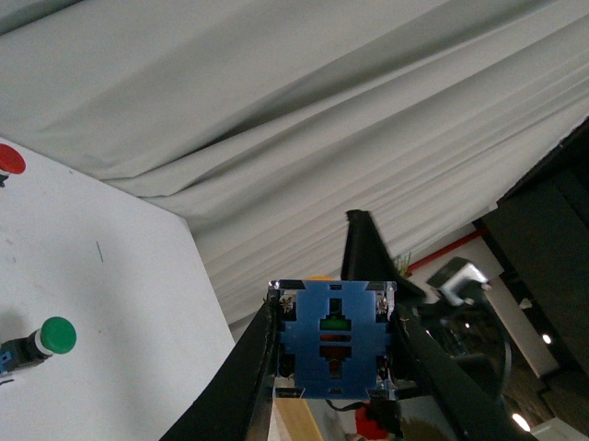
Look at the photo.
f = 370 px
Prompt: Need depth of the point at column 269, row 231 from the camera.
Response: Somewhere near 1125mm.

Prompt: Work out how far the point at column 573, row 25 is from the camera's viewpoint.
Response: Roughly 810mm from the viewpoint.

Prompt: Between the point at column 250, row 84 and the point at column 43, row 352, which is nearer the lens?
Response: It's the point at column 43, row 352.

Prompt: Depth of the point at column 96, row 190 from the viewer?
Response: Looks like 679mm.

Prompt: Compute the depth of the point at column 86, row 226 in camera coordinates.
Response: It's about 598mm away.

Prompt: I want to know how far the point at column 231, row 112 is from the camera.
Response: Looks like 633mm.

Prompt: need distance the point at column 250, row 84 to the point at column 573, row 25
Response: Straight line: 757mm.

